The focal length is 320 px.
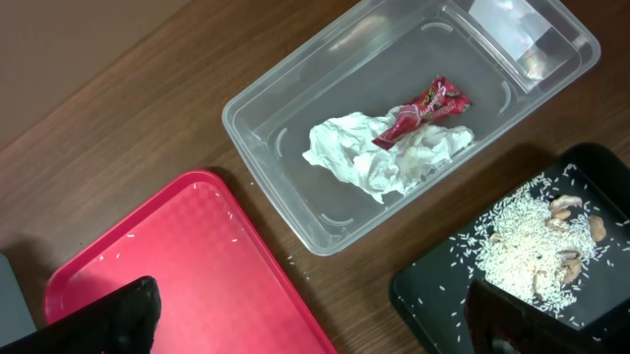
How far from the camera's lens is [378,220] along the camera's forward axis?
1.179 feet

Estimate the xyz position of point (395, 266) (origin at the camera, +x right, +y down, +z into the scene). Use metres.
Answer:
(0.096, 0.106, 0.370)

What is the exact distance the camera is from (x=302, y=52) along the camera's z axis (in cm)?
32.1

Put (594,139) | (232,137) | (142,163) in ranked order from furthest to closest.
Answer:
1. (142,163)
2. (594,139)
3. (232,137)

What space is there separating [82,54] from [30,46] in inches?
4.09

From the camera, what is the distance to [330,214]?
15.27 inches

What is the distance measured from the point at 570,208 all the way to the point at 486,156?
102mm

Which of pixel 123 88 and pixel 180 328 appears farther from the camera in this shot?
pixel 123 88

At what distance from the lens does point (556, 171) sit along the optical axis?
0.36 meters

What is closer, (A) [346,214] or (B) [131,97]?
(A) [346,214]

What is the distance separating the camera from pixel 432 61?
1.319 ft

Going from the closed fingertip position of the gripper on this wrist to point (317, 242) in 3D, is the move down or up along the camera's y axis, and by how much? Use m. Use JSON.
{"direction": "down", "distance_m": 0.042}

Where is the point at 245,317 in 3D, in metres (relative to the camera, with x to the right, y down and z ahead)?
(-0.081, 0.171, 0.386)

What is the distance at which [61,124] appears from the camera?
0.48 metres

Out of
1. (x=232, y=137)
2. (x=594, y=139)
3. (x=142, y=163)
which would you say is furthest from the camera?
(x=142, y=163)

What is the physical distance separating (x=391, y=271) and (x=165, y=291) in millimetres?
284

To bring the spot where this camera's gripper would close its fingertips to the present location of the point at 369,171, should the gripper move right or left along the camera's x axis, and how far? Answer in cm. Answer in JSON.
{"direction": "right", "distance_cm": 6.3}

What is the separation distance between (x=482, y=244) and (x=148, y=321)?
1.181 ft

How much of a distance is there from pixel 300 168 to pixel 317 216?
2.52 inches

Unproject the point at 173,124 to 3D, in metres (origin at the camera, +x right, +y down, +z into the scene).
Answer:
(-0.196, -0.073, 0.452)

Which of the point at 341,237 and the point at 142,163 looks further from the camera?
the point at 142,163

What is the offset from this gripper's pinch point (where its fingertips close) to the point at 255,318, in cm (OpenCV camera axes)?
(-6.8, 13.7, 28.9)

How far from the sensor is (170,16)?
1.591 feet

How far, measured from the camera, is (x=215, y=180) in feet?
1.35

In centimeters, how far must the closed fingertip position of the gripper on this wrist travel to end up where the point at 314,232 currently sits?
28.8

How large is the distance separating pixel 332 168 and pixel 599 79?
0.33m

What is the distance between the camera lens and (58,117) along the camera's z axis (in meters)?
0.49
